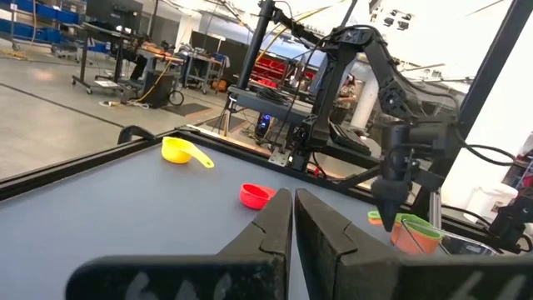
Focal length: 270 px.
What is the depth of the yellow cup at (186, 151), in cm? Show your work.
Actual span ≈ 10.3 cm
Edge pixels: (161, 148), (206, 155)
Span in the image = sqrt((206 - 161)^2 + (155 - 148)^2) = 46 px
Distance = focal length * actual span / span in the image = 270 * 10.3 / 46 = 60.5 cm
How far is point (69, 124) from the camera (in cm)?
289.1
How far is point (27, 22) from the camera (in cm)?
440.7
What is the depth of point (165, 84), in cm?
460.6
